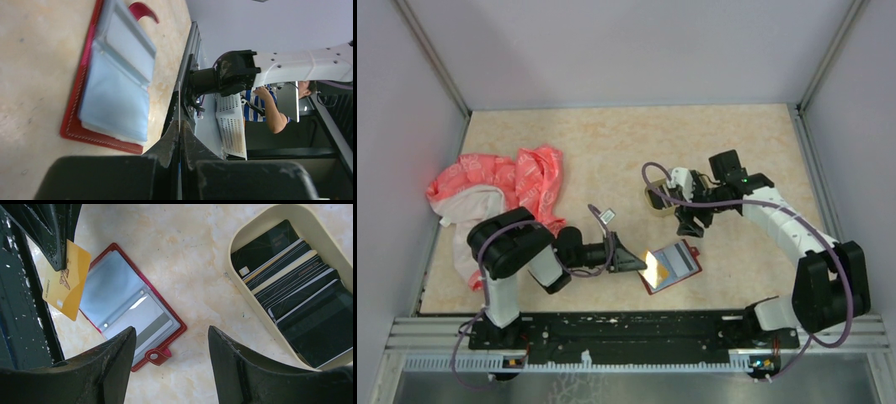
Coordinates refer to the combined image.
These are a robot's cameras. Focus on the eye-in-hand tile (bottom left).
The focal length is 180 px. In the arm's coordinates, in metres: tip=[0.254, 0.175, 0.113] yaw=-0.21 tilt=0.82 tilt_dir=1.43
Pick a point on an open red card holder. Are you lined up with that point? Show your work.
Open red card holder: pixel (132, 315)
Spot straight below the gripper: (178, 316)
Error right in the image ≈ -0.062 m
Error up in the image ≈ 0.002 m
Image right, in the arm's axes = (cos(yaw), sin(yaw)) = (cos(-0.21), sin(-0.21)) = (0.978, -0.208)
Image up, in the arm's axes = (-sin(yaw), cos(yaw)) = (0.208, 0.978)
Move = error right × image right + error up × image up = -0.062 × (0.978, -0.208) + 0.002 × (0.208, 0.978) = (-0.060, 0.015) m
New position = tip + move = (0.254, 0.175) + (-0.060, 0.015) = (0.194, 0.190) m
Distance to move = √((-0.060)² + 0.015²) = 0.062 m
Lined up (within 0.02 m)? 0.062 ≥ 0.02, so no
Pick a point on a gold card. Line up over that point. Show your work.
Gold card: pixel (68, 285)
Spot straight below the gripper: (178, 316)
Error right in the image ≈ -0.117 m
Error up in the image ≈ 0.039 m
Image right, in the arm's axes = (cos(yaw), sin(yaw)) = (cos(-0.21), sin(-0.21)) = (0.978, -0.208)
Image up, in the arm's axes = (-sin(yaw), cos(yaw)) = (0.208, 0.978)
Move = error right × image right + error up × image up = -0.117 × (0.978, -0.208) + 0.039 × (0.208, 0.978) = (-0.106, 0.062) m
New position = tip + move = (0.254, 0.175) + (-0.106, 0.062) = (0.148, 0.237) m
Distance to move = √((-0.106)² + 0.062²) = 0.123 m
Lined up to begin with (within 0.02 m)? 0.123 ≥ 0.02, so no
